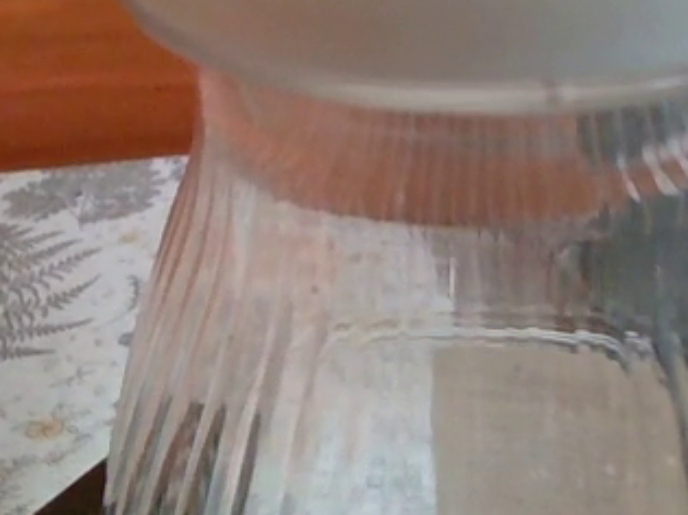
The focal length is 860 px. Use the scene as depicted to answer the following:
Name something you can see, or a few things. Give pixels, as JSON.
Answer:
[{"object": "clear bottle", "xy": [470, 459]}]

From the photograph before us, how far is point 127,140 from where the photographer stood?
68.7 centimetres

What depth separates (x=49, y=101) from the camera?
66.6 centimetres

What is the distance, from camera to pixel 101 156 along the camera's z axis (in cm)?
69.3

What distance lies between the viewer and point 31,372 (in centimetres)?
45.2

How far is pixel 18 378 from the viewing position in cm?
45.0

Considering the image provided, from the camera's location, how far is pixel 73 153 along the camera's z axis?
690mm

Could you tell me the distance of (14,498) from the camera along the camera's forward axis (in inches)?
15.11
